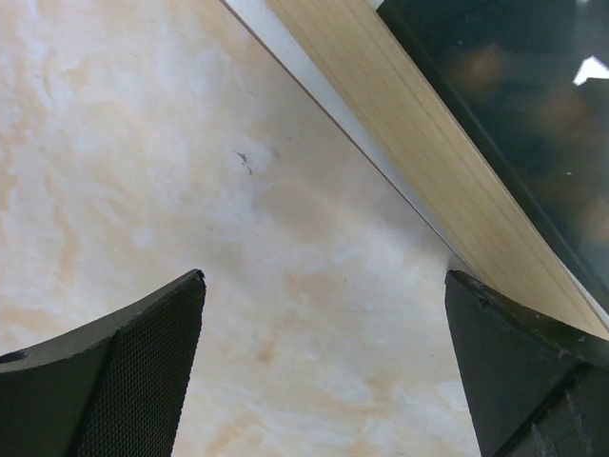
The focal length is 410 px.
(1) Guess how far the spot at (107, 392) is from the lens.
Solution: I'd say 8.3 centimeters.
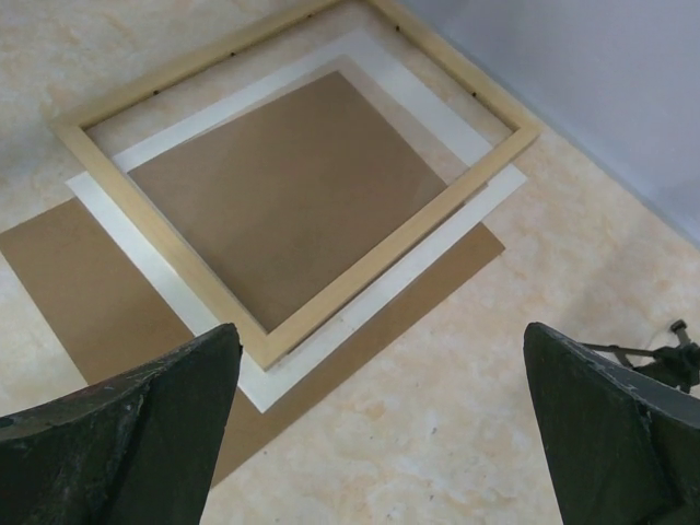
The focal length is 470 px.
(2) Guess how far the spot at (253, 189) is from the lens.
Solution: I'd say 51.4 centimeters.
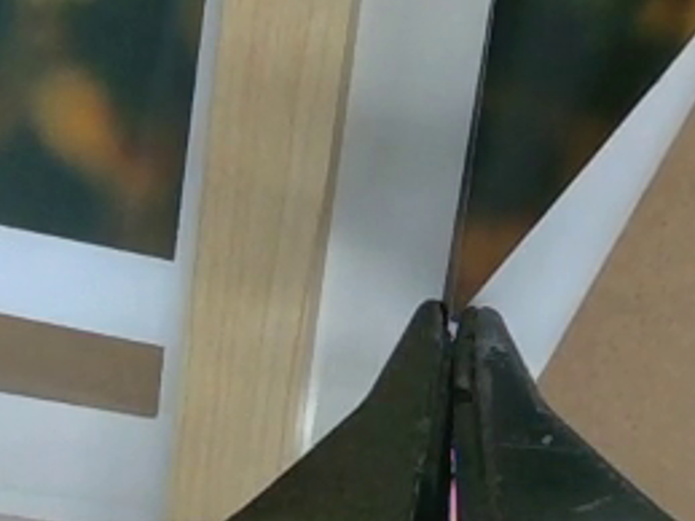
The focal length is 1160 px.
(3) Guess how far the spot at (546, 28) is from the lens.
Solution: I'd say 20.2 centimeters.
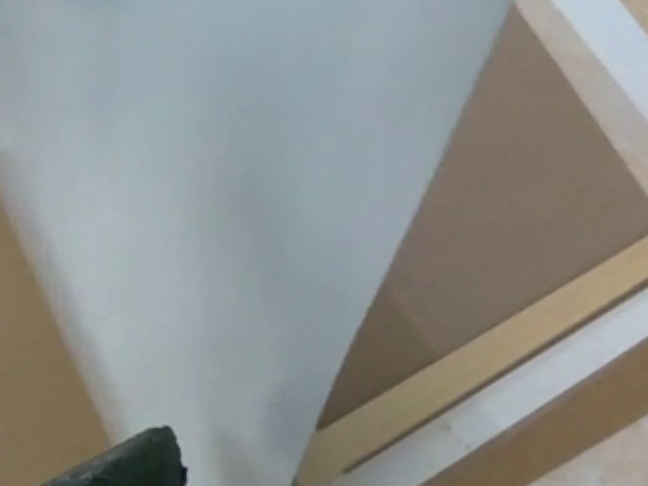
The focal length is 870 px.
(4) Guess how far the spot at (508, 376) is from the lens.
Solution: I'd say 47.4 centimeters.
